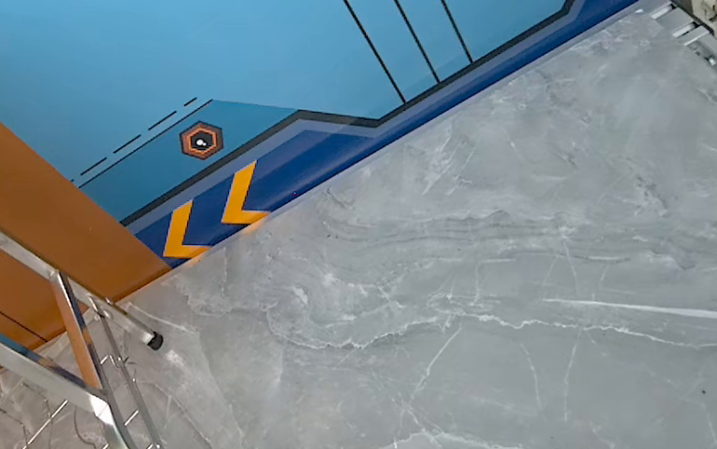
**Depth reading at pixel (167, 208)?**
66.3 cm

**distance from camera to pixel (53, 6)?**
46.7 cm

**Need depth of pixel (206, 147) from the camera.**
62.0 cm

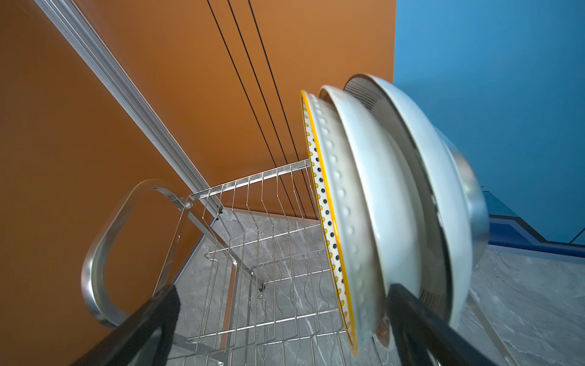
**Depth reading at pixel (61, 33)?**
43.4 cm

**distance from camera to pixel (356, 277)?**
9.8 cm

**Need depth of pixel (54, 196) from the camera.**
43.3 cm

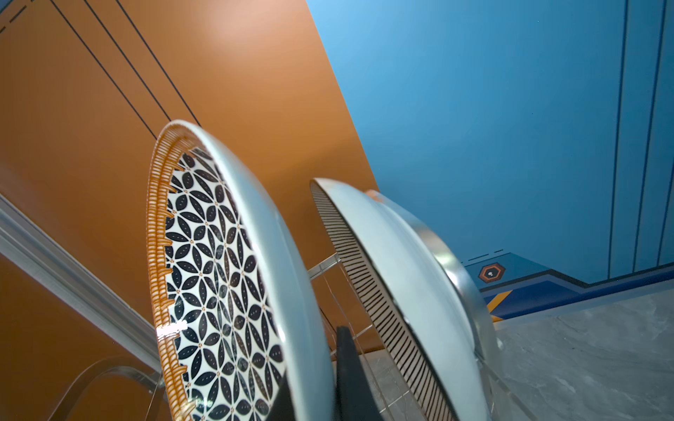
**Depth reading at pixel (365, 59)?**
29.7 cm

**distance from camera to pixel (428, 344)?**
9.4 cm

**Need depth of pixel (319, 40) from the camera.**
29.0 cm

